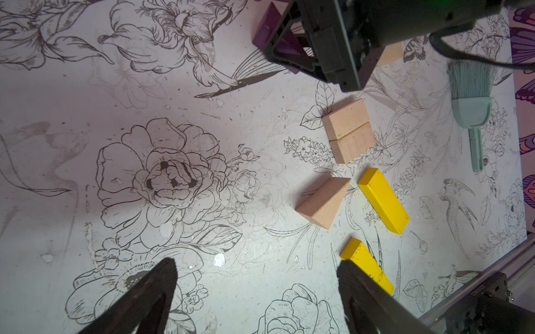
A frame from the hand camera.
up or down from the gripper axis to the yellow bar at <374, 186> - Down
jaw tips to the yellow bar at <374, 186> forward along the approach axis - 5.6 inches
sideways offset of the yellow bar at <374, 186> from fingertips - Right by 5.9 inches
